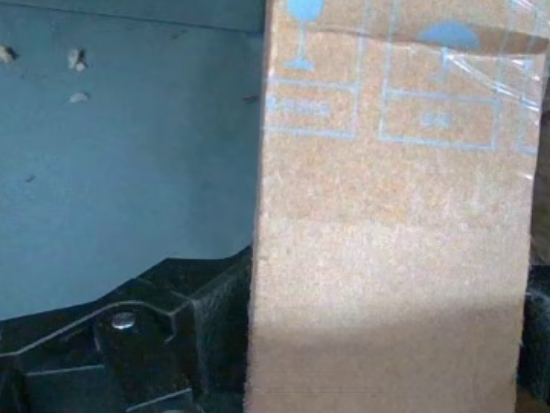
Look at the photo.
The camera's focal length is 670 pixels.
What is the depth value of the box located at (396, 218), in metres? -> It's roughly 0.119 metres from the lens.
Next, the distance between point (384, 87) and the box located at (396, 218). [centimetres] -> Estimated: 2.4 centimetres.
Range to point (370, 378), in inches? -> 4.8 inches or so.
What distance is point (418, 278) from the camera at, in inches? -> Roughly 4.7 inches.
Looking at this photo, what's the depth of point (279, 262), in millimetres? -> Depth: 120 millimetres.
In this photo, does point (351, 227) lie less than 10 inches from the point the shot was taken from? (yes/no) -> yes
